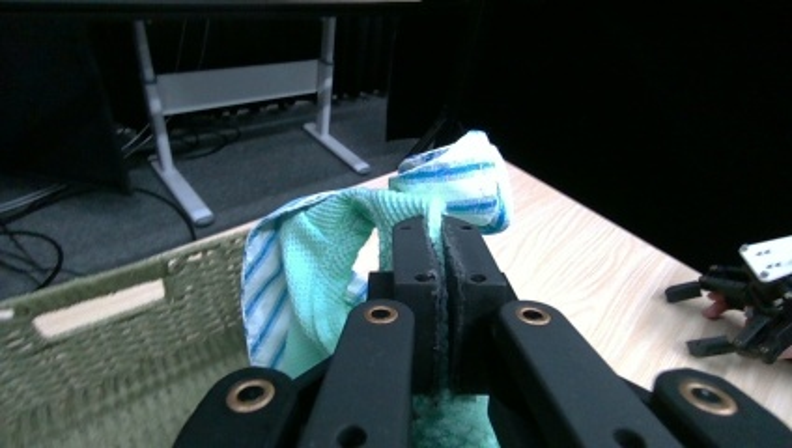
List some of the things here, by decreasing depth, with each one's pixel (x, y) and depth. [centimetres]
white metal desk frame: [197, 90]; 158.3 cm
green plastic basket: [122, 355]; 33.9 cm

